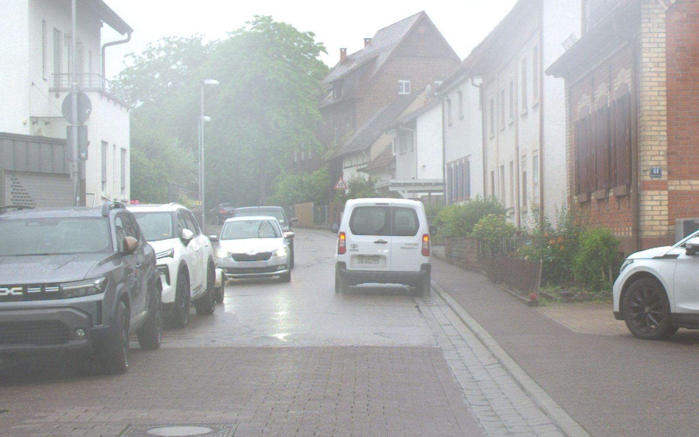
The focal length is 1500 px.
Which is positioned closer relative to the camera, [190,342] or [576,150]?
[190,342]

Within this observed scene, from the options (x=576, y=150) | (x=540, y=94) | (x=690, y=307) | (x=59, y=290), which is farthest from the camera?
(x=540, y=94)

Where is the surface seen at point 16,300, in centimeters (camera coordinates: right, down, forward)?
(-300, 73, 1351)

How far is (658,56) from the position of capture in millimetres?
23631

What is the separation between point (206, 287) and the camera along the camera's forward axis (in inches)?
819

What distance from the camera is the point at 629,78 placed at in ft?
86.3

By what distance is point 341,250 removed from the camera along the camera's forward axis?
26.9 meters

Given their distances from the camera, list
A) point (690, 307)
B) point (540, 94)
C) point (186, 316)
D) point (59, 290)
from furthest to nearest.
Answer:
point (540, 94) → point (186, 316) → point (690, 307) → point (59, 290)

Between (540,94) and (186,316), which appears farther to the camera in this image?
(540,94)

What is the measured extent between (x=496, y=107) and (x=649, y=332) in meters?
36.4

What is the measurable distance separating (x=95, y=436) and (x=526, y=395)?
387 centimetres

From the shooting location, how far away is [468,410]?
1205cm

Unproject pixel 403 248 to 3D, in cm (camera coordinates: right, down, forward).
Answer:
(96, 54, 2688)

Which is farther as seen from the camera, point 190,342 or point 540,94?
point 540,94

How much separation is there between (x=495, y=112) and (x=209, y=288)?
39.8 meters

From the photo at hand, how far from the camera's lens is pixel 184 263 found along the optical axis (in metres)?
19.4

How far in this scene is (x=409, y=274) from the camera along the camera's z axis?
26.9 metres

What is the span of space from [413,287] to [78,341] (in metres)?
14.3

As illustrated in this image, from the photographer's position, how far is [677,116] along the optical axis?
23585 mm

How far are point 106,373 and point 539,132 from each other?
88.2 feet

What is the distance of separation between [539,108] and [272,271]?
1251 cm

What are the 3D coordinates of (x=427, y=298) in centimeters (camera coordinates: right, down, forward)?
(144, 147, 2763)

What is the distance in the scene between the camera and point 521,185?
4555 cm
